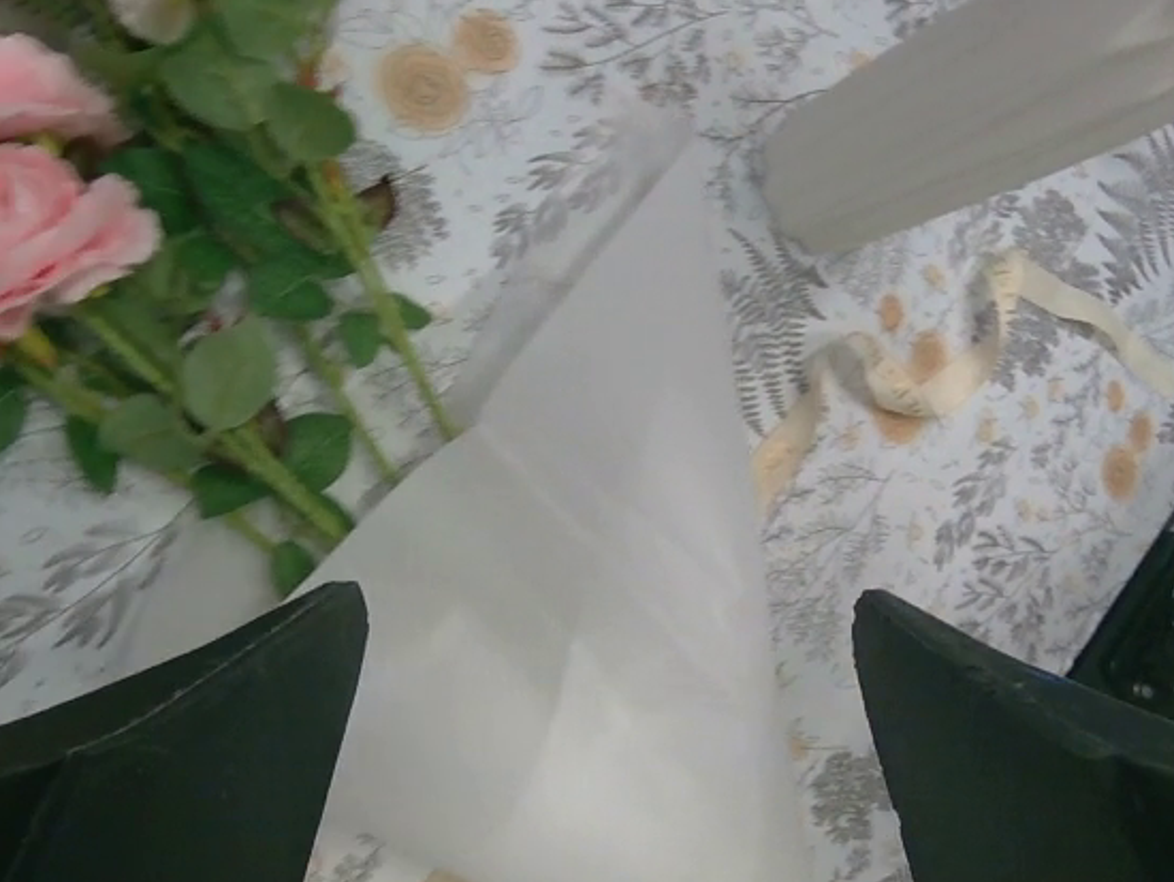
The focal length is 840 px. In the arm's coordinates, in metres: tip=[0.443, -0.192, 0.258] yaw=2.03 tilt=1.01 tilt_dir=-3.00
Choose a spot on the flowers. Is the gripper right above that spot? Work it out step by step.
Flowers: at (75, 218)
Spot straight below the gripper: (394, 576)
Error right in the picture ≈ -0.102 m
Error up in the picture ≈ 0.108 m
Picture right, in the arm's axes = (cos(yaw), sin(yaw)) = (cos(2.03), sin(2.03)) = (-0.443, 0.896)
Picture up, in the arm's axes = (-sin(yaw), cos(yaw)) = (-0.896, -0.443)
Move = error right × picture right + error up × picture up = -0.102 × (-0.443, 0.896) + 0.108 × (-0.896, -0.443) = (-0.052, -0.139) m
Goal = tip + move = (0.443, -0.192) + (-0.052, -0.139) = (0.391, -0.331) m
Length of the move = √((-0.052)² + (-0.139)²) = 0.148 m
Lined up (within 0.02 m)? 0.148 ≥ 0.02, so no
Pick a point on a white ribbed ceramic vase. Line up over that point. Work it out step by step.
White ribbed ceramic vase: at (993, 101)
Spot straight below the gripper: (394, 576)
Error right in the picture ≈ 0.212 m
Error up in the picture ≈ 0.190 m
Picture right, in the arm's axes = (cos(yaw), sin(yaw)) = (cos(2.03), sin(2.03)) = (-0.443, 0.896)
Picture up, in the arm's axes = (-sin(yaw), cos(yaw)) = (-0.896, -0.443)
Move = error right × picture right + error up × picture up = 0.212 × (-0.443, 0.896) + 0.190 × (-0.896, -0.443) = (-0.264, 0.106) m
Goal = tip + move = (0.443, -0.192) + (-0.264, 0.106) = (0.179, -0.086) m
Length of the move = √((-0.264)² + 0.106²) = 0.284 m
Lined up already (within 0.02 m)? 0.284 ≥ 0.02, so no
